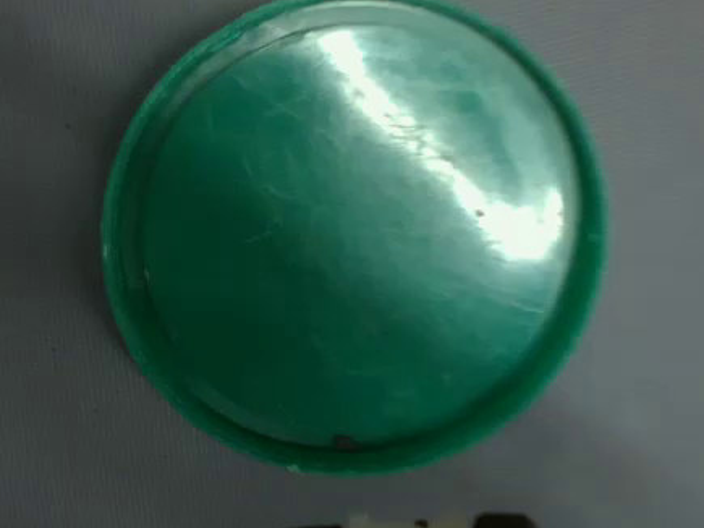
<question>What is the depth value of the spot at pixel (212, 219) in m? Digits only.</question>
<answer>0.175</answer>
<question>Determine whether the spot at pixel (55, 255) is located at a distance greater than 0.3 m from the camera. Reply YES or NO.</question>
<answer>NO</answer>
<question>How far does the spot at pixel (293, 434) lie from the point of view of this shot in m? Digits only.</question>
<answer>0.187</answer>
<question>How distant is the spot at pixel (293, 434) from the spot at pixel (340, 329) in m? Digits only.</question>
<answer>0.022</answer>
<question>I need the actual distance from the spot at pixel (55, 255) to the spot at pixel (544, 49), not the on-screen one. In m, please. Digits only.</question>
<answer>0.096</answer>
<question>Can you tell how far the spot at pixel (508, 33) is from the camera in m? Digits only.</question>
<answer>0.175</answer>
